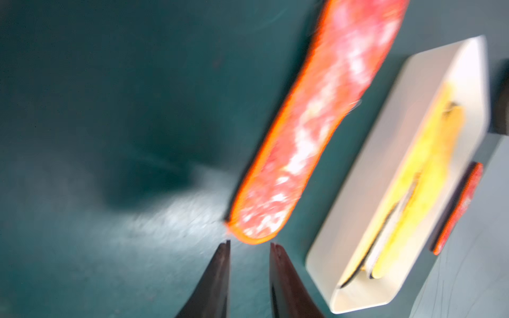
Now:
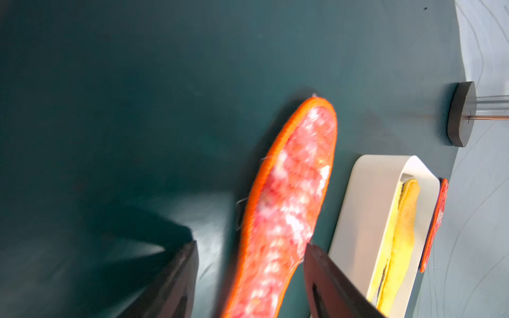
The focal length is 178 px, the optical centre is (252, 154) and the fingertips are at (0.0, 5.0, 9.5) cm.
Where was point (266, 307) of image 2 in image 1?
[316, 128]
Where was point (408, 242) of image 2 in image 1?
[441, 173]
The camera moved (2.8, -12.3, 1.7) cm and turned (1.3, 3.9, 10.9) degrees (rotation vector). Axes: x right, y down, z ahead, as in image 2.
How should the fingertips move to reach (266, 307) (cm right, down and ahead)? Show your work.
In image 1: (316, 128)
Lens distortion: small
Without the rotation = (316, 128) rotated by (-1.3, -3.9, -10.9) degrees = (297, 122)
Parallax in y = 122 − 307 = -185 px
Pixels from centre = 122 − 154 = -32 px
Depth = (focal length × move down − pixels from centre × move ahead) / parallax = (178 × (-12.3) − (-32) × 1.7) / (-185) = (-2189.4 − (-54.4)) / (-185) = -2135 / (-185) = 11.5 cm
Right of the camera ≈ 0.9 cm
Down from the camera ≈ 9.2 cm
Offset = (right, down, depth) − fingertips = (0.9, 9.2, 11.5) − (0.0, 5.0, 9.5) = (0.9, 4.2, 2.0) cm
Between the fingers? no
